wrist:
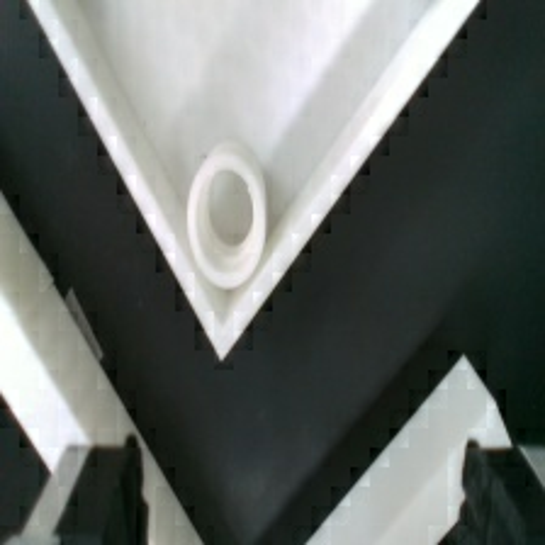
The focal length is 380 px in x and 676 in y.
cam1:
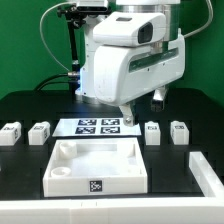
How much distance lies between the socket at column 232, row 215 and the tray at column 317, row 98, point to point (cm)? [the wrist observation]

About 5.1 cm.

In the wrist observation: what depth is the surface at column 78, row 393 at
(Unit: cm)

About 17.2 cm.

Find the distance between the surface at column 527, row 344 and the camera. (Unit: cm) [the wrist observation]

About 20.5 cm.

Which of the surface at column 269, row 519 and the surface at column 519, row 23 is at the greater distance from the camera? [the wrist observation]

The surface at column 269, row 519.

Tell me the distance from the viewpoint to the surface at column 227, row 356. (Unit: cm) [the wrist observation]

About 20.0 cm.

